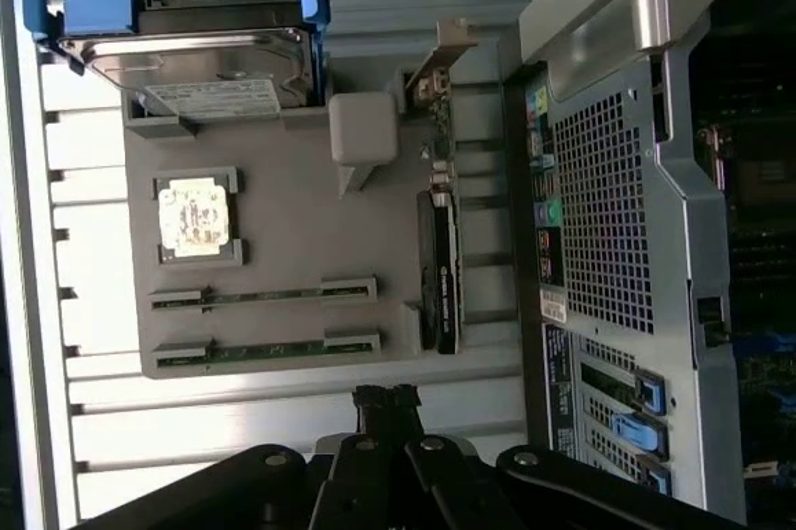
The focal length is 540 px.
The real width of the processor chip at x=193, y=212 is roughly 4.5cm.
From the viewpoint of this photo, the processor chip at x=193, y=212 is 34.6cm away.
